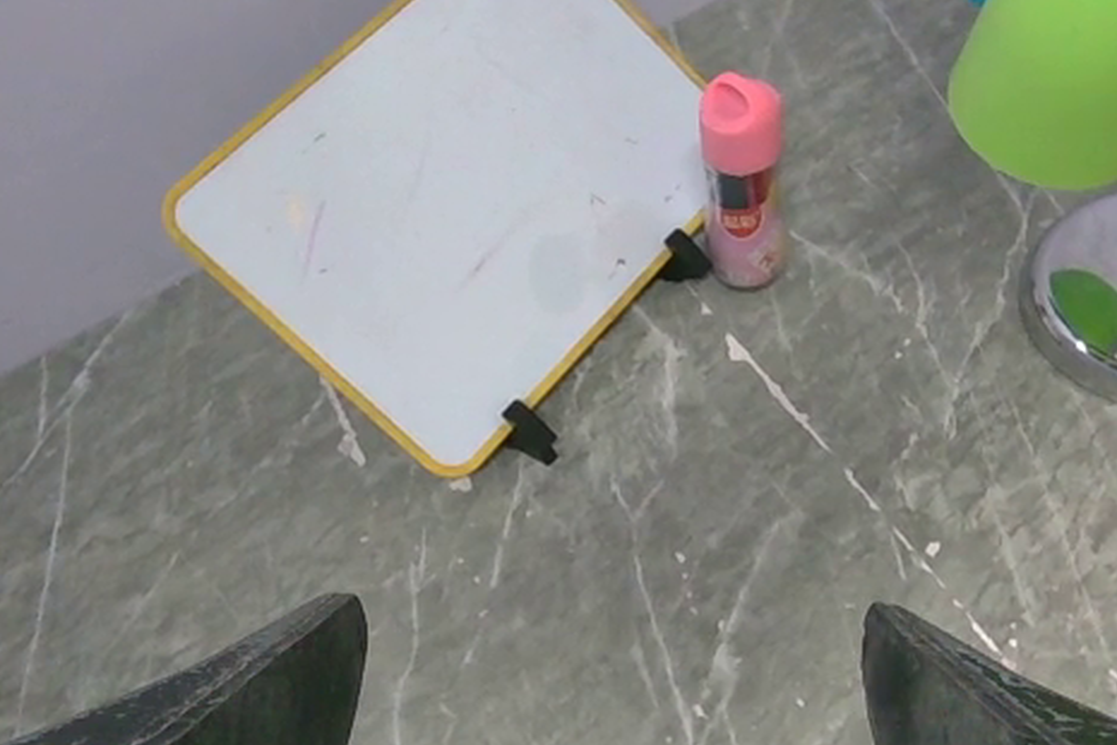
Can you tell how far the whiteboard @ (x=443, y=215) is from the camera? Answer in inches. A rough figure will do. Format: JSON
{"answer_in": 21}

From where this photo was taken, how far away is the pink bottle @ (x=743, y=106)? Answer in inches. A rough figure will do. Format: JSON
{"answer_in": 18}

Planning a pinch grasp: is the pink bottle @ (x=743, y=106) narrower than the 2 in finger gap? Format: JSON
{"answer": true}

